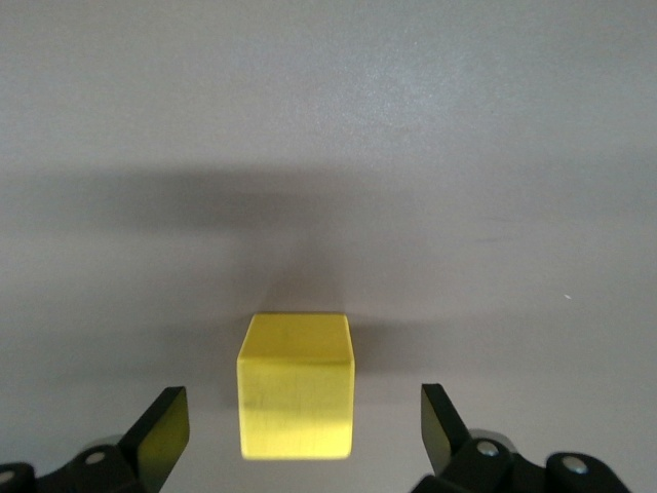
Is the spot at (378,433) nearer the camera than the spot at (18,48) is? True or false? false
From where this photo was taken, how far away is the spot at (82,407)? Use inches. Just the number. 8.5
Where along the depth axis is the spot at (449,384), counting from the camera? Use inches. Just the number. 8.6
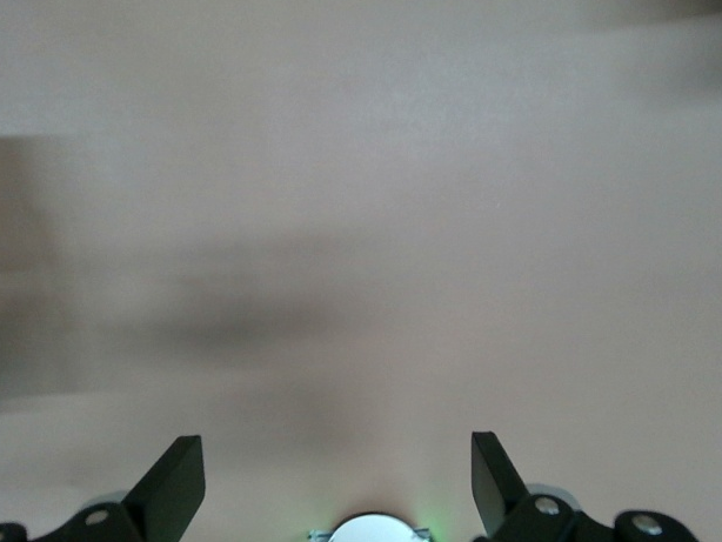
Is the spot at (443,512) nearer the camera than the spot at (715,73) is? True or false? false
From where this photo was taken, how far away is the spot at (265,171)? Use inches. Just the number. 22.5
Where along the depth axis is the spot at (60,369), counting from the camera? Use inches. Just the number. 25.2
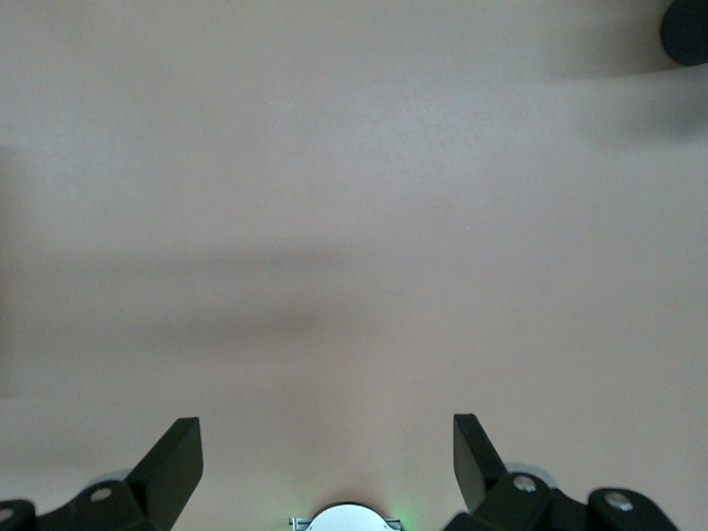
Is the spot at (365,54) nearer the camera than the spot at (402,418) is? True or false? true
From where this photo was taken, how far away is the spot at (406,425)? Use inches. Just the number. 27.0
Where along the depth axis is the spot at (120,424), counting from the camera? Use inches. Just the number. 27.2
